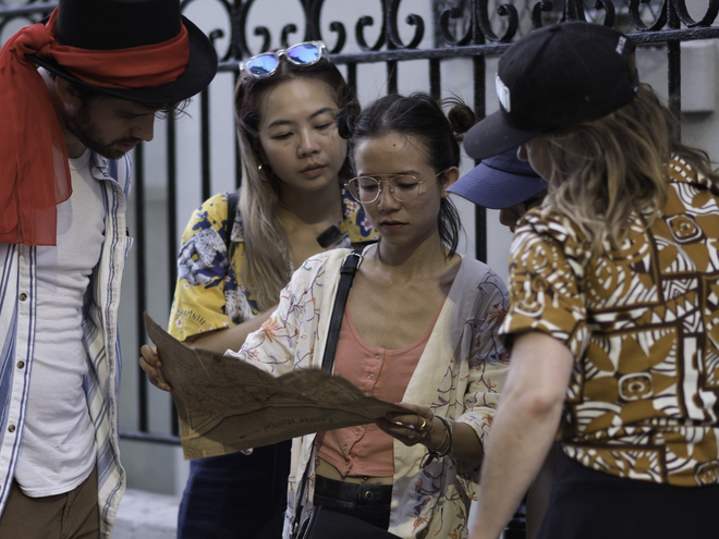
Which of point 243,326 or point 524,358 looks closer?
point 524,358

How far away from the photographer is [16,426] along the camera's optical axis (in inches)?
102

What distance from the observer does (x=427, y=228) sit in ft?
8.77

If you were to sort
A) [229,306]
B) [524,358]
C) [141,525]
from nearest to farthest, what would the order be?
[524,358]
[229,306]
[141,525]

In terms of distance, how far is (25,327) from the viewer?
8.59 ft

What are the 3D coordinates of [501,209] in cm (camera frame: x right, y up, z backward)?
(33, 14, -274)

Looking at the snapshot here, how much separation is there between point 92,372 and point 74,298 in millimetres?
222

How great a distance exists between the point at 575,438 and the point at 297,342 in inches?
31.4

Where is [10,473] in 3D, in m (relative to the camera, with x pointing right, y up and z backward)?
(-0.79, -0.46, -2.57)

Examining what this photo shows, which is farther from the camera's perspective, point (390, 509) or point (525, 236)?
point (390, 509)

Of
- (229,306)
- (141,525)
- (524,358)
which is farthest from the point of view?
(141,525)

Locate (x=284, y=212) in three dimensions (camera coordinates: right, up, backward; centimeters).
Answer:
(-20, 15, -315)

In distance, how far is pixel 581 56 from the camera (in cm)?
206

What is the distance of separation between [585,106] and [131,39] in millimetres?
1064

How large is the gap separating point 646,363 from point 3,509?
1.45 meters

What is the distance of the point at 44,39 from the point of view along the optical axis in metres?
2.55

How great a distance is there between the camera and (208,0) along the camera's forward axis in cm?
554

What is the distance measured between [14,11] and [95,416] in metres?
1.86

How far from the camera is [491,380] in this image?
257 centimetres

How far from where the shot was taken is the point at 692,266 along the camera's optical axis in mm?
2054

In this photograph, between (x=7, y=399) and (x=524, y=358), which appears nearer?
(x=524, y=358)

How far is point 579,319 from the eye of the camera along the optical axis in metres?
1.99

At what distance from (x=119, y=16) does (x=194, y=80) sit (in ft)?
0.82
